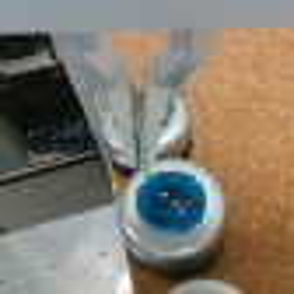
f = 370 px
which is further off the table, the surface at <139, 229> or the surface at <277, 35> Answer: surface at <139, 229>
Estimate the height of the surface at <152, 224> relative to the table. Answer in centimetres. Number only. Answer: 4.5
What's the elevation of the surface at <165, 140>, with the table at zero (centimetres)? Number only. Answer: 3.6
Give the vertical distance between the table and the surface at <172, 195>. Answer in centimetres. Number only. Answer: 4.8
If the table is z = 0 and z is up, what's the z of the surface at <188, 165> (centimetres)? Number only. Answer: 4.0
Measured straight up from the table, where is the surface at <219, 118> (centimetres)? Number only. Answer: 0.0
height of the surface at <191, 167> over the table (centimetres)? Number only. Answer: 4.0
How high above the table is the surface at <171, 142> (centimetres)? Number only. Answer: 3.4
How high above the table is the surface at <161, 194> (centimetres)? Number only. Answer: 4.8
